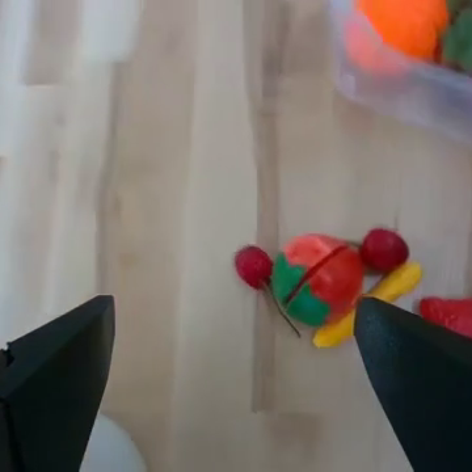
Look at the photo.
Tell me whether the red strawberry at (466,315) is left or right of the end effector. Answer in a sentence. The red strawberry at (466,315) is positioned to the gripper's right.
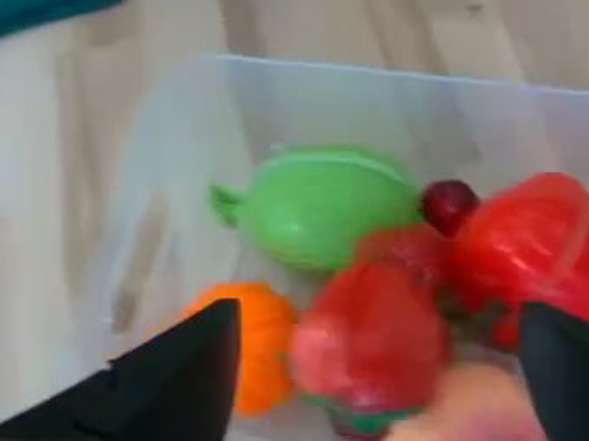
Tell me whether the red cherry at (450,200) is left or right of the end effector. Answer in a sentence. The red cherry at (450,200) is positioned to the gripper's right.
